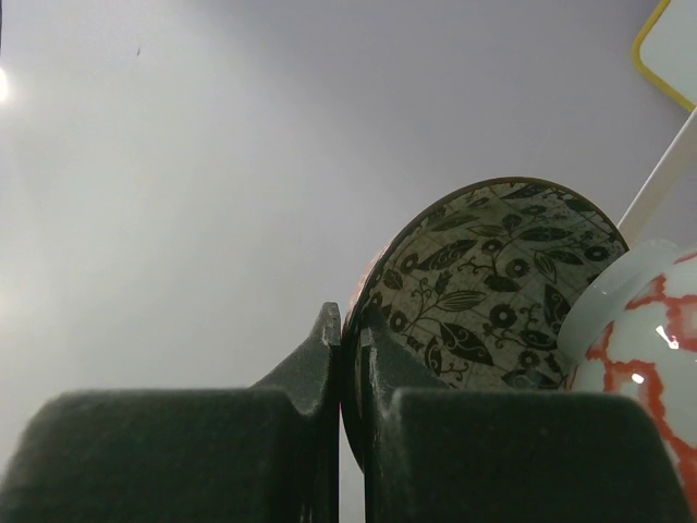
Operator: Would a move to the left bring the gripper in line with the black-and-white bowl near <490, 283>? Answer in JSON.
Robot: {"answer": false}
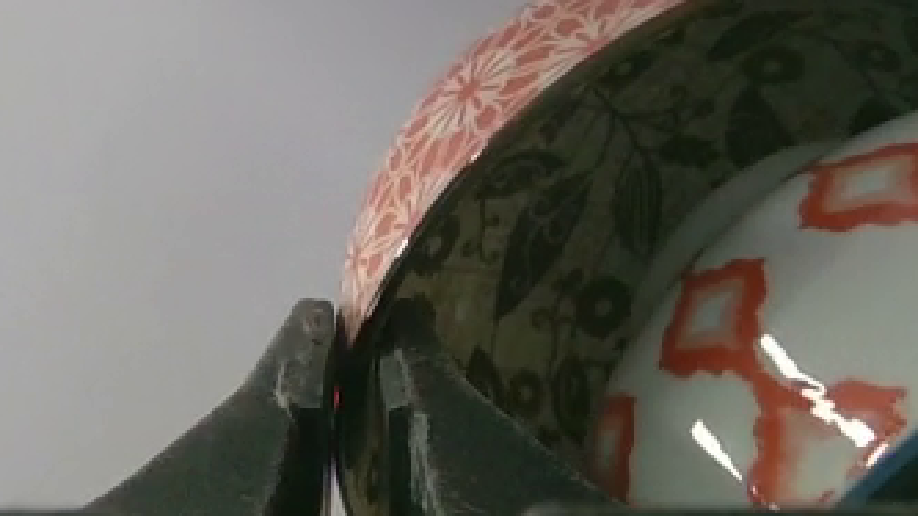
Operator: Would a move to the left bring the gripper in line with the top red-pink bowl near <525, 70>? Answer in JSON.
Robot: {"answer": false}
